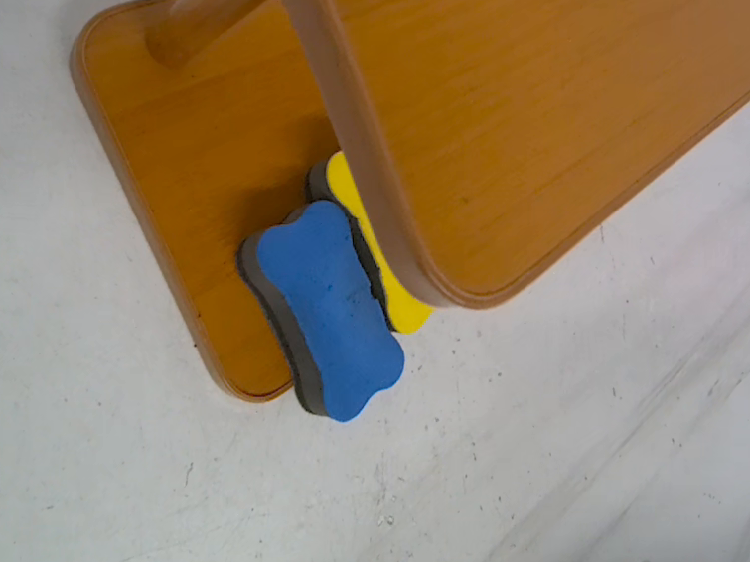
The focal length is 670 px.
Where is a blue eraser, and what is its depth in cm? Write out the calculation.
Position in the image: (303, 270)
Endpoints: (284, 223), (365, 403)
Apparent size = sqrt((365 - 284)**2 + (403 - 223)**2) = 197 px
True size ~ 6.8 cm
Distance from the camera = focal length * true size / apparent size = 670 * 6.8 / 197 = 23.1 cm
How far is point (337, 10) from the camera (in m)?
0.109
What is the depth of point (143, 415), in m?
0.225
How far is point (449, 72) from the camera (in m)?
0.123
